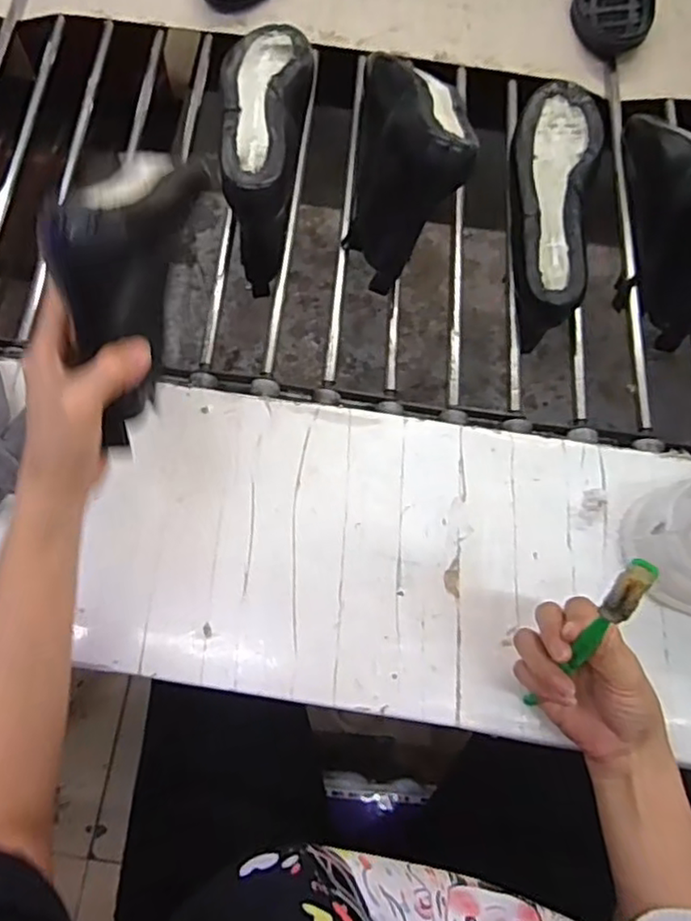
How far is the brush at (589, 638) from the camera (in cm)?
39.5
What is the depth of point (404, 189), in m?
0.539
